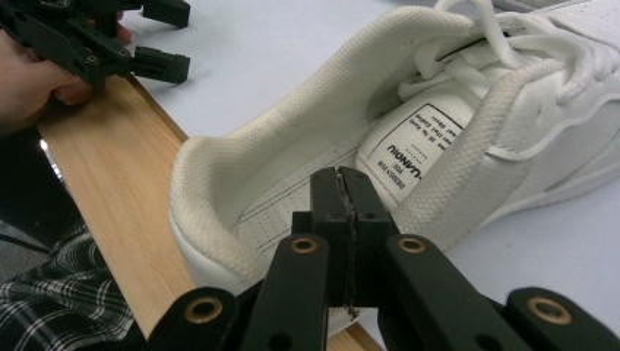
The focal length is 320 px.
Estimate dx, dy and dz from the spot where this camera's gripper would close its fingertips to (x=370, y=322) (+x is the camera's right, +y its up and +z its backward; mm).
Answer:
(21, -63, -43)

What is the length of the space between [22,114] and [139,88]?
0.298ft

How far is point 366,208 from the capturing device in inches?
3.41

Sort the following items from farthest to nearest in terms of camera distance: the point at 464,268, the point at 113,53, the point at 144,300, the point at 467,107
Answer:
the point at 113,53
the point at 144,300
the point at 464,268
the point at 467,107

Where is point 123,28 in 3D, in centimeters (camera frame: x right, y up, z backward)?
(-17.3, 13.8, -29.4)

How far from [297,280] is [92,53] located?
0.24 meters

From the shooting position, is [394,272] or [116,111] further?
[116,111]

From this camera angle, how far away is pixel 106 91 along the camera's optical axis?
11.92 inches

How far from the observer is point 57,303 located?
0.26 meters

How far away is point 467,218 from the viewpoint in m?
0.10

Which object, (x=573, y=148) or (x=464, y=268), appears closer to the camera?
(x=573, y=148)

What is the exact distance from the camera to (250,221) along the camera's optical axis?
0.559ft

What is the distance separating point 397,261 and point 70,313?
29.4 centimetres

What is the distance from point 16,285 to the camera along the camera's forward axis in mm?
276

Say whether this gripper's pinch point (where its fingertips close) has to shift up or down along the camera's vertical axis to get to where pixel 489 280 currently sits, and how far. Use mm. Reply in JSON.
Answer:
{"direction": "down", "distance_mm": 43}

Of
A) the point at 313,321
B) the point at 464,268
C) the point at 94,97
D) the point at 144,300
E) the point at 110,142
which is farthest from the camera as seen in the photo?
the point at 94,97

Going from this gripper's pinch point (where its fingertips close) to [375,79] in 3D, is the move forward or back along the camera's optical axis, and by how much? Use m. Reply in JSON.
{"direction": "forward", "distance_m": 0.040}

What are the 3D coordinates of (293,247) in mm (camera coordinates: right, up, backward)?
(-4, -16, -72)

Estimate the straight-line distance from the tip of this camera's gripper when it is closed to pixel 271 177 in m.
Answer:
0.07

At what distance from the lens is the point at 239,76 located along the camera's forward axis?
262mm

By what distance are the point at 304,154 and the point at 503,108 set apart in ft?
0.34

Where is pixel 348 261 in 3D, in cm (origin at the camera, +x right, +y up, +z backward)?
(1.0, -2.2, -8.2)

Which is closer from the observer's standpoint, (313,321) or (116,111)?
(313,321)

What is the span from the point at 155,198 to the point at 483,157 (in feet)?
0.71

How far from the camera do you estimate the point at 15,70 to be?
0.24 metres

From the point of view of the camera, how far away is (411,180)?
0.425ft

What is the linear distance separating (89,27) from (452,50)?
24.7 centimetres
